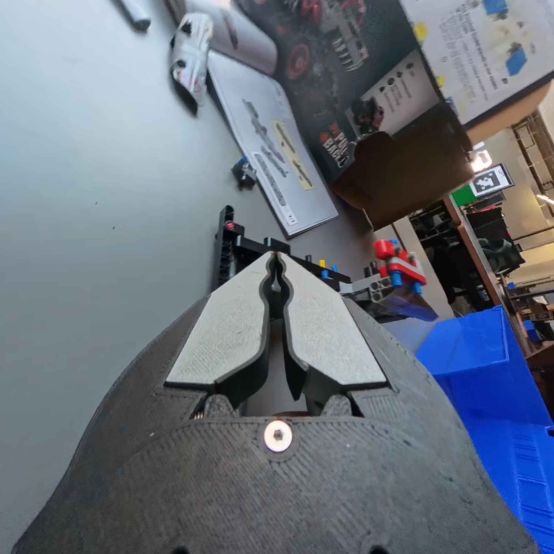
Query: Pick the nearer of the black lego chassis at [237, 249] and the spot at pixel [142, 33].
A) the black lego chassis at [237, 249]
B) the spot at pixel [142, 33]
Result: A)
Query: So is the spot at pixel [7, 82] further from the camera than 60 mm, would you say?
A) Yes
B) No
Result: A)
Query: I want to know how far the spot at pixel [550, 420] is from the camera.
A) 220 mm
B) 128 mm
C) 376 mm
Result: C)
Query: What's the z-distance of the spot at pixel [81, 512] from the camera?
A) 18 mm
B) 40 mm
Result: B)
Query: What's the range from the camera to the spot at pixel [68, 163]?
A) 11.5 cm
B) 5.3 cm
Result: A)
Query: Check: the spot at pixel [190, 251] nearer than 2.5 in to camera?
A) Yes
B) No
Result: B)
